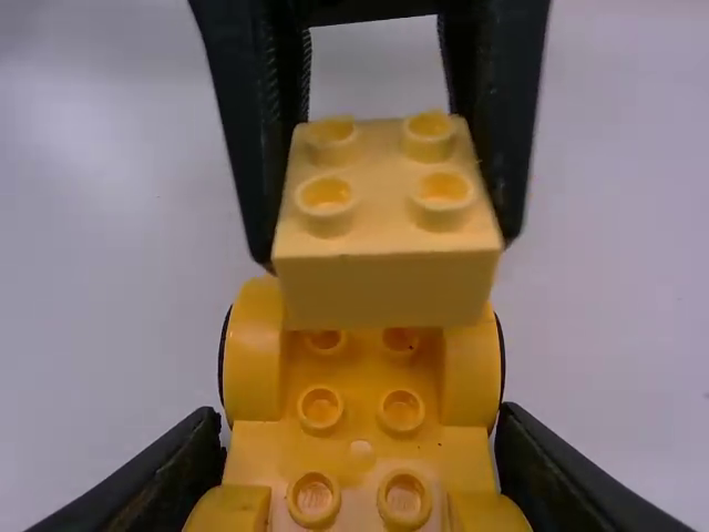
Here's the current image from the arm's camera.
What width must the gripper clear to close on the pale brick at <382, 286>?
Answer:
1.3in or so.
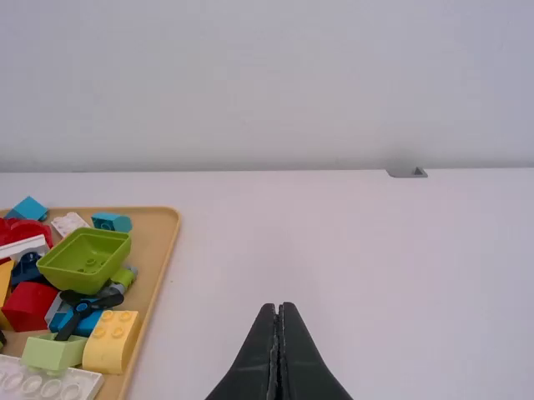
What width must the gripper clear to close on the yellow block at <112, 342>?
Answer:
1.4in or so.
